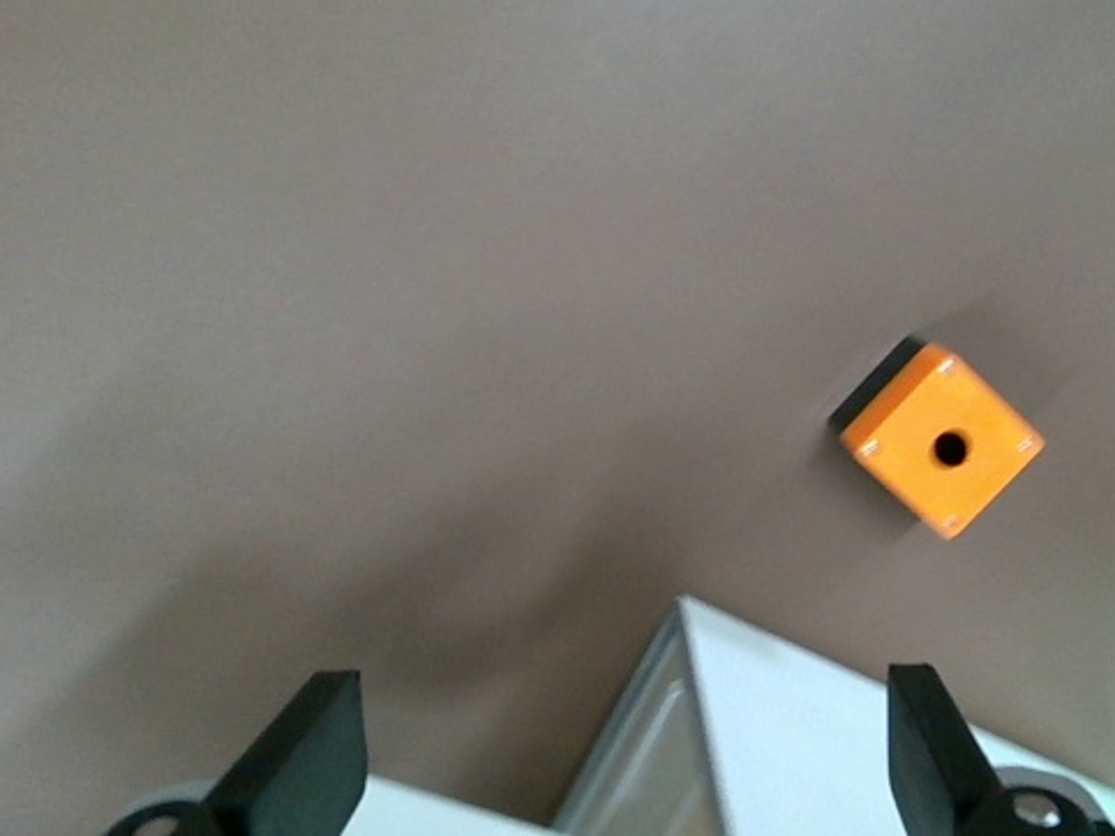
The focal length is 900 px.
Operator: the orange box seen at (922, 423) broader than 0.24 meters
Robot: no
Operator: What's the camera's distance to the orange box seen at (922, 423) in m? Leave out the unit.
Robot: 0.475
